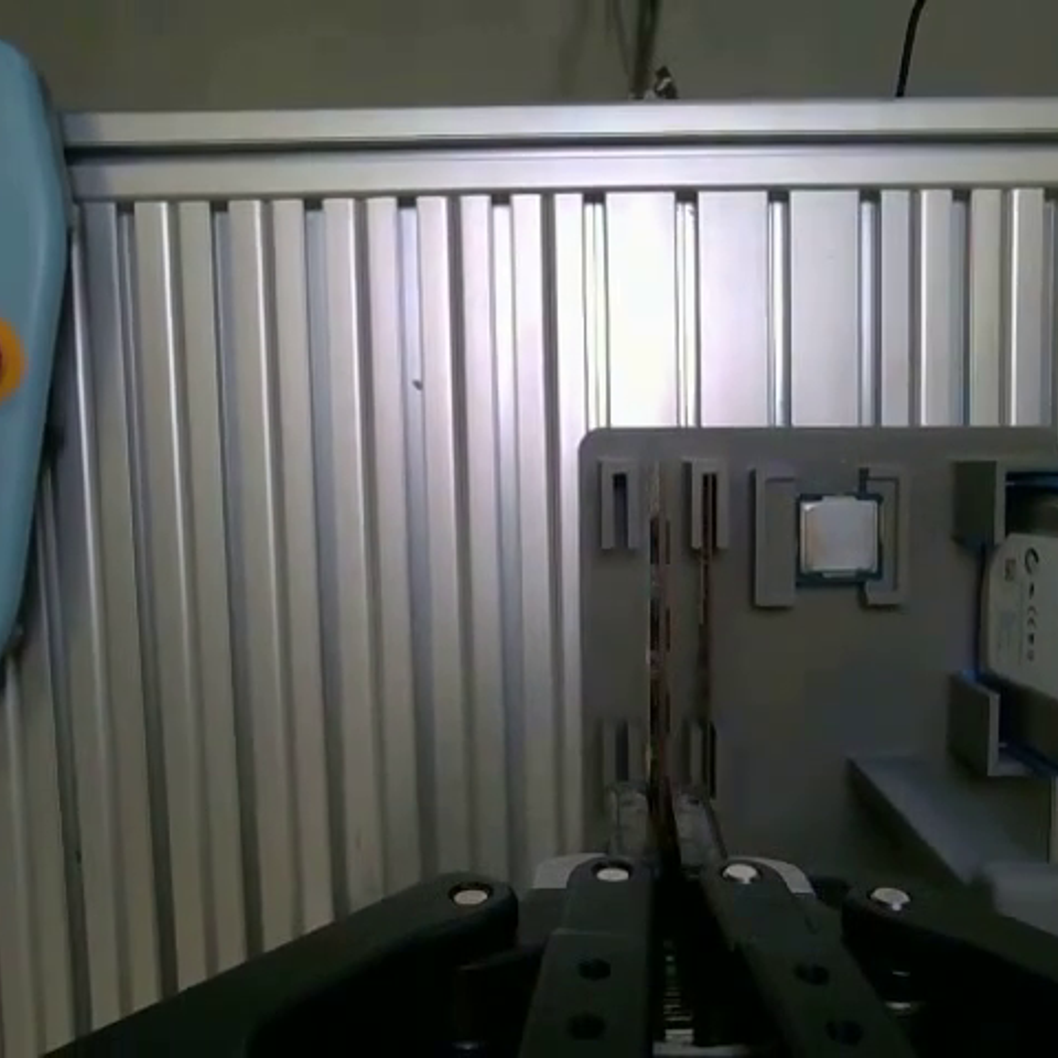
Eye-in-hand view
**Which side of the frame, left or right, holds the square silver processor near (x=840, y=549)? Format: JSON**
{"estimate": "right"}

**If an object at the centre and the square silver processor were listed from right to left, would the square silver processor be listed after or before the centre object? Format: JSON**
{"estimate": "before"}

